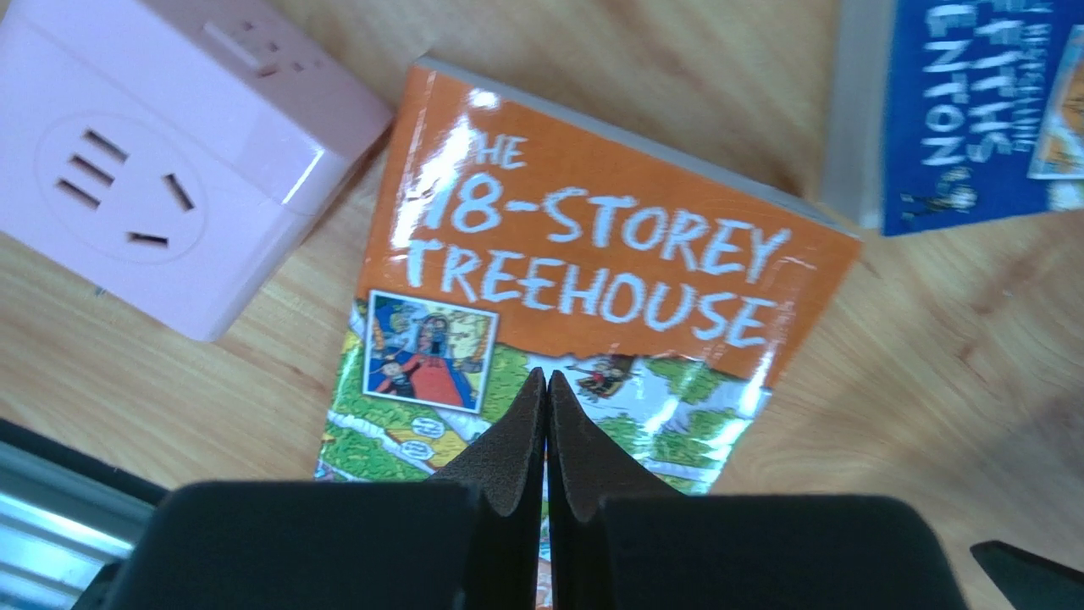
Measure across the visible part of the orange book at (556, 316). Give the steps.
True size ≈ 13.0 cm
Edge pixels: (364, 265), (779, 375)
Size in the image = √((779 - 364)² + (375 - 265)²) = 429 px
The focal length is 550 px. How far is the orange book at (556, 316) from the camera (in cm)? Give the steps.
Depth = focal length · true size / size in the image = 550 · 13.0 / 429 = 16.7 cm
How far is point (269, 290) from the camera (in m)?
0.19
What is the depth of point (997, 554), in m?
0.24
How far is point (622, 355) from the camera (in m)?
0.17
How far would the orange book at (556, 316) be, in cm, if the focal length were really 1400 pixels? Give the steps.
Depth = focal length · true size / size in the image = 1400 · 13.0 / 429 = 42.4 cm
